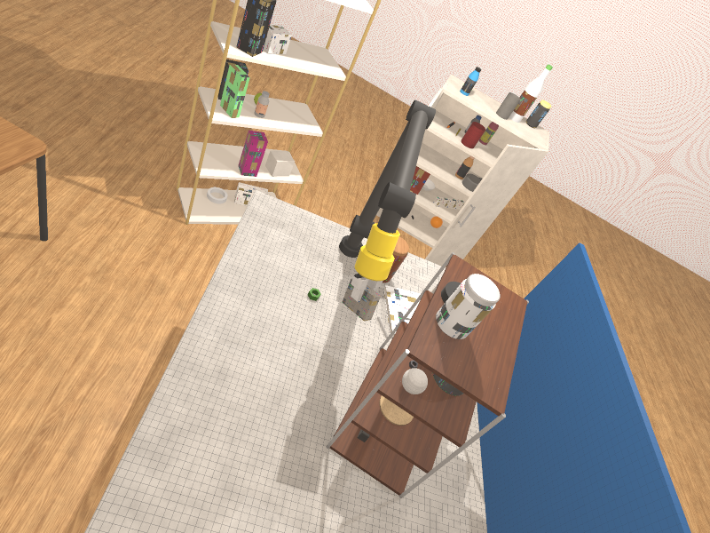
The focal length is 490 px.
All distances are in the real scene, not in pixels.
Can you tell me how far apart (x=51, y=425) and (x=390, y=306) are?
1128mm

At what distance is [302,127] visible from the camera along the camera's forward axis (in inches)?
86.65

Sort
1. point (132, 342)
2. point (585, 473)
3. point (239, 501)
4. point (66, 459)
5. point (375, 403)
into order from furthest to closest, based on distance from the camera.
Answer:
point (132, 342), point (66, 459), point (585, 473), point (375, 403), point (239, 501)

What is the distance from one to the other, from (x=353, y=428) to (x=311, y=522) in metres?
0.238

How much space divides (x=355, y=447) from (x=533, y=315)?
3.020ft

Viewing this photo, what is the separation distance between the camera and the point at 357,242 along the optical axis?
5.206ft

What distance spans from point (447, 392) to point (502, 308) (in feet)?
0.724

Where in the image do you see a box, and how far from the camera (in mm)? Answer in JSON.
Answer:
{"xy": [364, 305], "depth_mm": 1142}

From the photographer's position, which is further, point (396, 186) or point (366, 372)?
point (366, 372)

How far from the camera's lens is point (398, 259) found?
1511 mm

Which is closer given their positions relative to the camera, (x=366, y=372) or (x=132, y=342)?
(x=366, y=372)

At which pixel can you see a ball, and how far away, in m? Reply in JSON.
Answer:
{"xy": [414, 381], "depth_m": 0.942}

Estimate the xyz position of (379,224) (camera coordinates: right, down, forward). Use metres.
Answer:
(0.054, -0.093, 1.075)

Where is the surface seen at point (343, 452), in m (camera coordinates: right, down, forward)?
(-0.026, 0.430, 1.123)

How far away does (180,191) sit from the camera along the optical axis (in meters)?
2.444

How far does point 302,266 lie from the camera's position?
1494 millimetres

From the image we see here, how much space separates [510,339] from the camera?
1002 mm

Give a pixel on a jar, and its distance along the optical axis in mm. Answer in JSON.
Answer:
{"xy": [468, 306], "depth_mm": 874}

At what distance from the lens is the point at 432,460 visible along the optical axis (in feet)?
3.431

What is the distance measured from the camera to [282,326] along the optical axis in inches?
51.59
